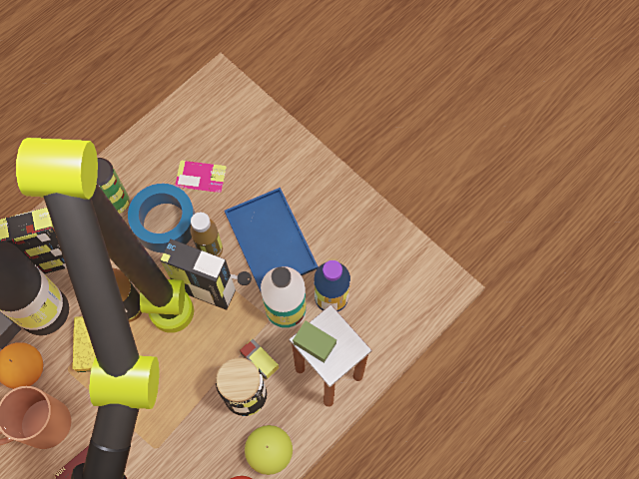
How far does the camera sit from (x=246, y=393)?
4.167 ft

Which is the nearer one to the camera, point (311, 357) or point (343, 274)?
point (311, 357)

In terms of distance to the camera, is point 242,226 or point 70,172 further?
point 242,226

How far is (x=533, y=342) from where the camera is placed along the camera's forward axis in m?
2.331

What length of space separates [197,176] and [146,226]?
130 millimetres

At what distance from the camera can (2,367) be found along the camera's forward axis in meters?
1.359

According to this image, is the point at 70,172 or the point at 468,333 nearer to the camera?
the point at 70,172

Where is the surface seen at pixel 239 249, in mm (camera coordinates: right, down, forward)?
(-143, 19, 1499)

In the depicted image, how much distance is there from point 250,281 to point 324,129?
45.98 inches

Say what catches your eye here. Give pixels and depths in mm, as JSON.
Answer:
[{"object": "tray", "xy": [270, 236], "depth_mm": 1505}, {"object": "box", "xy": [260, 358], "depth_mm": 1401}]

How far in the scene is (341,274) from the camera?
1342 mm

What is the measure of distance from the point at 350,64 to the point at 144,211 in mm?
1305

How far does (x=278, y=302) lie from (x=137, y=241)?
0.302 metres

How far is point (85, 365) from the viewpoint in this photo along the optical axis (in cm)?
139.9

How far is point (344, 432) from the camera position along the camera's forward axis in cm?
139.0

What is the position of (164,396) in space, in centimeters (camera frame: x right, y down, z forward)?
(-25.9, 26.2, 140.9)

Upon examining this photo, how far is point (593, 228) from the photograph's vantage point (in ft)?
8.033

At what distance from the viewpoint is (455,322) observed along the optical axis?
7.715ft
